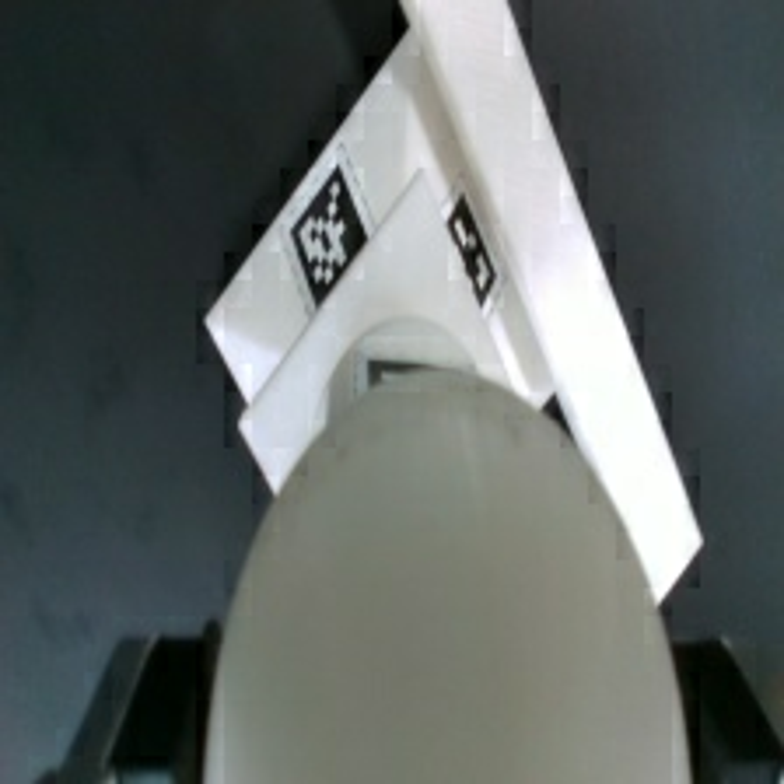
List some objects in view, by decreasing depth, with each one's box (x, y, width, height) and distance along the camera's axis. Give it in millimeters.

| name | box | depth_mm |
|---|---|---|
| white plastic part | [206, 35, 347, 371] | 177 |
| white plastic part | [402, 0, 298, 598] | 157 |
| white plastic part | [242, 175, 286, 315] | 135 |

